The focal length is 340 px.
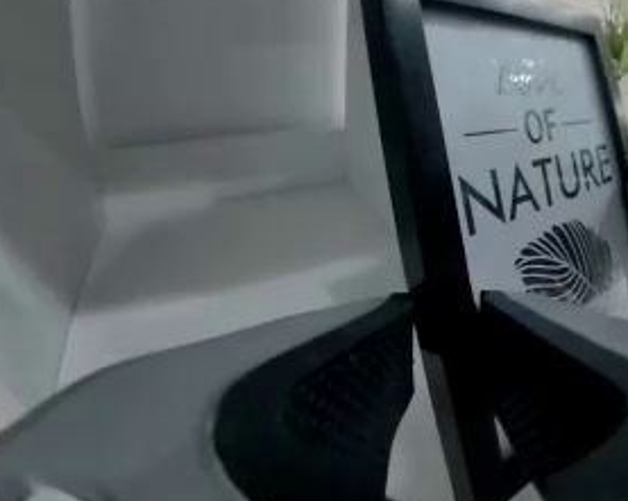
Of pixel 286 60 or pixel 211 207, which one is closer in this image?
pixel 286 60

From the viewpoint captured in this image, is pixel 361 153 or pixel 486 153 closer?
pixel 486 153

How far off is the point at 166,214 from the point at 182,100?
11.4cm

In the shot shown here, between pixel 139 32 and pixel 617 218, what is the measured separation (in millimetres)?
396

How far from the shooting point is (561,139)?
0.109m

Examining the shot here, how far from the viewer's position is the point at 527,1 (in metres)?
0.090

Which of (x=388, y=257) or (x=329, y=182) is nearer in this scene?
(x=388, y=257)

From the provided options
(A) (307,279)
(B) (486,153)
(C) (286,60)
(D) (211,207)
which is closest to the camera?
(B) (486,153)

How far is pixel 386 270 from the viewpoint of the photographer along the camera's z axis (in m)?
0.282

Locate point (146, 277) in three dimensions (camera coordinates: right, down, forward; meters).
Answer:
(-0.133, 0.026, 0.293)

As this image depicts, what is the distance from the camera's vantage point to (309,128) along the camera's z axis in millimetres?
372

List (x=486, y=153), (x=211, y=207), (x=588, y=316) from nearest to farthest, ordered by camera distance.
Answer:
(x=588, y=316) → (x=486, y=153) → (x=211, y=207)

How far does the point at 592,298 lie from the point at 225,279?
0.813 ft

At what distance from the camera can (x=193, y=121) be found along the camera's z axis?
0.343 m

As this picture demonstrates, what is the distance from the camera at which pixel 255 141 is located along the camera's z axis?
36.4 centimetres

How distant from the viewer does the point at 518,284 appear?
117 mm

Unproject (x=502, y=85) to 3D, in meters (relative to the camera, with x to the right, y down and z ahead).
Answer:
(0.067, -0.059, 0.101)

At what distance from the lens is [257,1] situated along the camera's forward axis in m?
0.286

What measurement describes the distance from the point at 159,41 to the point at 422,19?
0.964 feet

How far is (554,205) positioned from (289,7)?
0.315 metres

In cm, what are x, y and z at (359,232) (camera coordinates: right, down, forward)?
(4.0, -1.6, 32.0)

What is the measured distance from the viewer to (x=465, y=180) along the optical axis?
0.108 metres

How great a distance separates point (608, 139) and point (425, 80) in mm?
105
